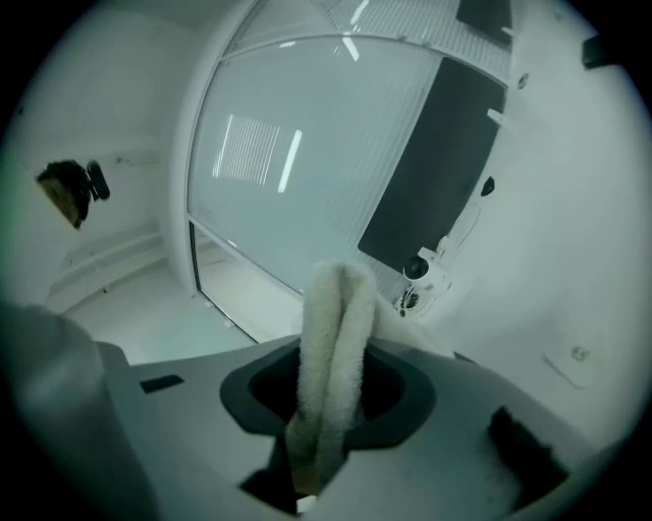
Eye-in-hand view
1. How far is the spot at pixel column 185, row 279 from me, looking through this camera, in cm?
127.3 centimeters
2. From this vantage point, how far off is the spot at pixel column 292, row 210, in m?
0.619 meters
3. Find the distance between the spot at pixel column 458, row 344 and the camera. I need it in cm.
19.1 centimeters
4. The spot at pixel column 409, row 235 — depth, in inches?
18.2 inches
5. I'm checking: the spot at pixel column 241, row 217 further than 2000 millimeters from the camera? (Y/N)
N
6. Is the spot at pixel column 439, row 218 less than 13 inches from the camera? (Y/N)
N
